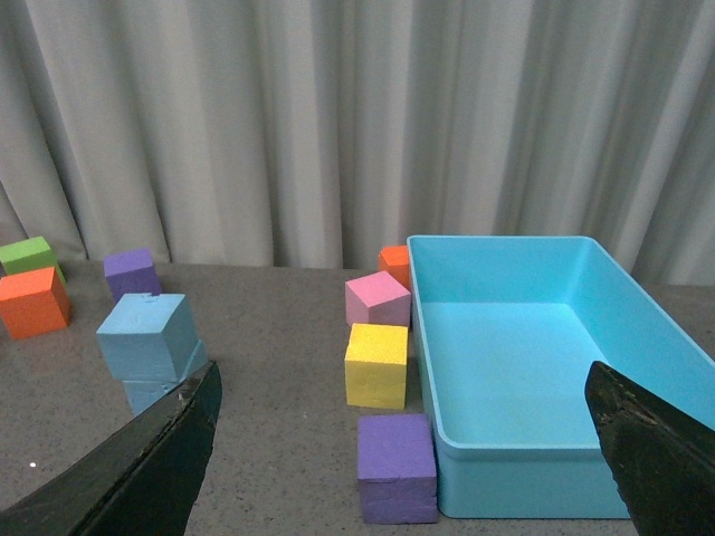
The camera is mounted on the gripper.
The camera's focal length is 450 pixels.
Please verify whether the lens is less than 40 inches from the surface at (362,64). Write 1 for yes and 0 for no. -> 1
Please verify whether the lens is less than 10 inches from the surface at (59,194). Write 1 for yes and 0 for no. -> 0
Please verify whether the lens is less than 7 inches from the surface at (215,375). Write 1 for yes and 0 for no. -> 1
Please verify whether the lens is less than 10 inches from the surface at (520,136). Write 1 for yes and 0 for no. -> 0
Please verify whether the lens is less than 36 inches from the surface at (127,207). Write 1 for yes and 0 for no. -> 1
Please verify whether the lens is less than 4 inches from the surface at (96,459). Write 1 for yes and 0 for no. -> 1
